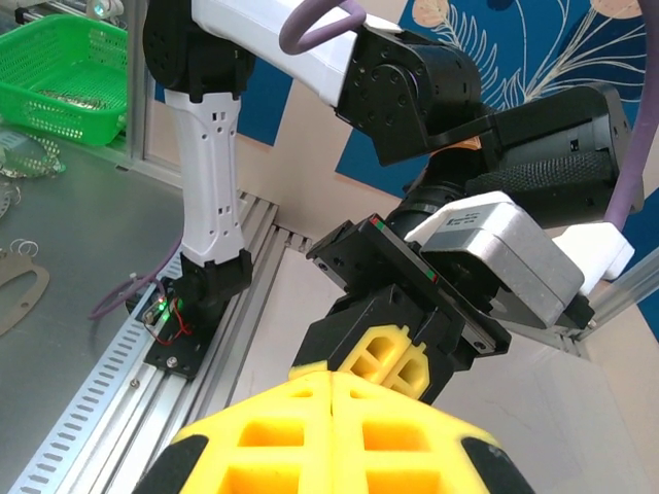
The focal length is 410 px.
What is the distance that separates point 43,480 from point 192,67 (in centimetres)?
43.6

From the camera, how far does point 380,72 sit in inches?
9.07

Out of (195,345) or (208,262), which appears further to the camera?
(195,345)

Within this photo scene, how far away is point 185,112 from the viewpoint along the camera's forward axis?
0.390 m

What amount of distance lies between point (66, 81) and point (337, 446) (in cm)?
109.9

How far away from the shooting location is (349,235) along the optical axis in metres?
0.181

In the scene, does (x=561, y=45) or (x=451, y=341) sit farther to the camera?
(x=561, y=45)

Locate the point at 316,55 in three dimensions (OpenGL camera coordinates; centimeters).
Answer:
(-0.7, 12.4, -26.1)

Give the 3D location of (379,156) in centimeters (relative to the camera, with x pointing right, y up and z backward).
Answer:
(3.2, 5.5, -24.9)

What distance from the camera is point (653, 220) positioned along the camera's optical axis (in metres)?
0.721

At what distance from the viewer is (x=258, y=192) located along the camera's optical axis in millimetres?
824

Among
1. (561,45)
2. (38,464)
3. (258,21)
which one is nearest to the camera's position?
(258,21)

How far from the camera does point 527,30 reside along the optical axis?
1.862 feet

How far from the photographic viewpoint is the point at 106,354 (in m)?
0.516

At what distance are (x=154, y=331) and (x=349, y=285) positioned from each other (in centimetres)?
43.7

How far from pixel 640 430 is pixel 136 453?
0.819 metres

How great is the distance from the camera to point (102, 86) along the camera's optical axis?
0.929m
